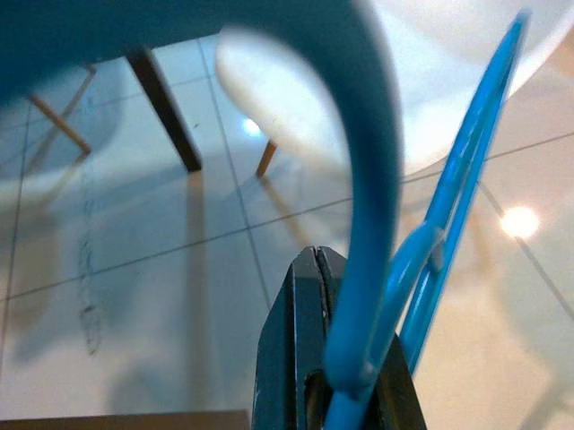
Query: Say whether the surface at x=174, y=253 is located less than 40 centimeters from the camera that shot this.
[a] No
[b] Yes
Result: [a]
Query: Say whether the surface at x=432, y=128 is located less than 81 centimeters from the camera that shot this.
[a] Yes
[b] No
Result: [a]
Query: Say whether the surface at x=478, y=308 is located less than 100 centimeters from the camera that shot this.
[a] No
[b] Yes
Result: [b]
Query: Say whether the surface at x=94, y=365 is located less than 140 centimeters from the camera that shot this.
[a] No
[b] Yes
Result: [b]
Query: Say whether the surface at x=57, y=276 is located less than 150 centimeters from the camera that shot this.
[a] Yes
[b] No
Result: [a]
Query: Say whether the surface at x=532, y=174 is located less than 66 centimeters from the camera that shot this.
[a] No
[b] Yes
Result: [a]
